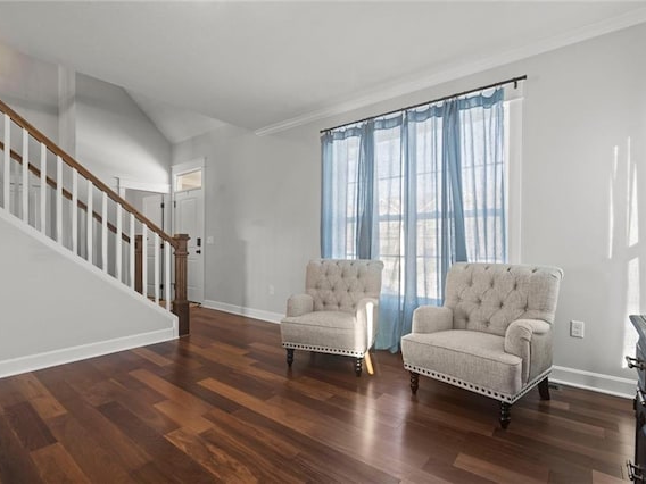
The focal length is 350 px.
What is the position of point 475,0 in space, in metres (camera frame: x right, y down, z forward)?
(0.96, -1.52, 2.26)

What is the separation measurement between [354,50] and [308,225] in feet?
6.44

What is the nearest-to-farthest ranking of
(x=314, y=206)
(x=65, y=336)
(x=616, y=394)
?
(x=616, y=394) → (x=65, y=336) → (x=314, y=206)

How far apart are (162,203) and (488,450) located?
597 centimetres

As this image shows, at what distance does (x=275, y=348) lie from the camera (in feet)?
11.2

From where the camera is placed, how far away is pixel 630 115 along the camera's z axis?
2.44 m

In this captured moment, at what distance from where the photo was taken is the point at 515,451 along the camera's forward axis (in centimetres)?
178

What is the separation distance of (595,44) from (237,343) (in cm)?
381

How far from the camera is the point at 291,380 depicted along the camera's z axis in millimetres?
2637

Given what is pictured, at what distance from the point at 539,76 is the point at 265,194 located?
314cm

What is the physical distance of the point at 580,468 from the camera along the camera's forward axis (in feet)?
5.44

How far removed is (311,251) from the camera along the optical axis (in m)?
4.18

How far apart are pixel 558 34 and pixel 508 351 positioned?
229 centimetres

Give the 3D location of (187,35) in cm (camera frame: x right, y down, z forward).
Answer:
(-100, -151, 255)

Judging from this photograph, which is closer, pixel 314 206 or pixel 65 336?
pixel 65 336

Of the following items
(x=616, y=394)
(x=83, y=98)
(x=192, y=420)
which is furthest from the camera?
(x=83, y=98)

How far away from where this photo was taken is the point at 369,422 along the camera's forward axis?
204 centimetres

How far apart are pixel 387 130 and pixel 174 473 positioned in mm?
3136

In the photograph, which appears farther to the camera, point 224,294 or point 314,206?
point 224,294

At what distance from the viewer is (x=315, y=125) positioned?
4.14 meters

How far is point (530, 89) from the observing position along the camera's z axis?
280cm

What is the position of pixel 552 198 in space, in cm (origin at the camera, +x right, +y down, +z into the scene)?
(171, -33, 271)
